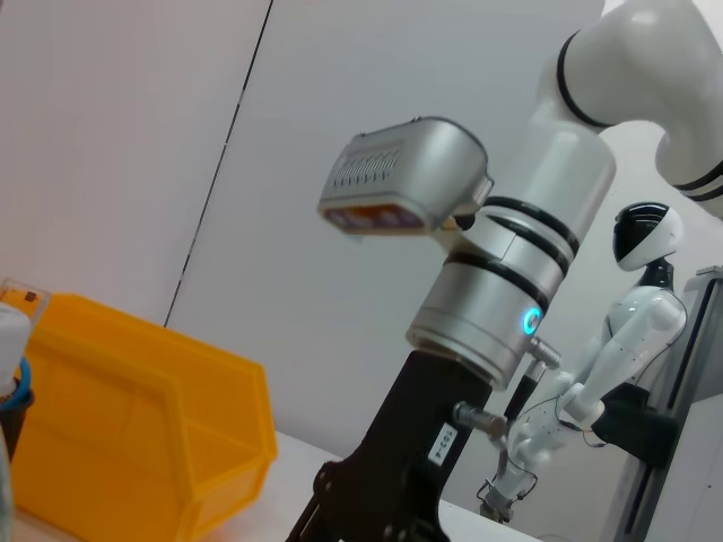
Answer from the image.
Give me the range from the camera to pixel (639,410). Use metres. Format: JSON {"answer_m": 1.85}
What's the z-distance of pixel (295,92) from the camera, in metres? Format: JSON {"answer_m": 0.87}
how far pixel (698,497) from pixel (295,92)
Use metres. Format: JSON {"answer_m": 1.52}
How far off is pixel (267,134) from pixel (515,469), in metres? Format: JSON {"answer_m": 1.37}
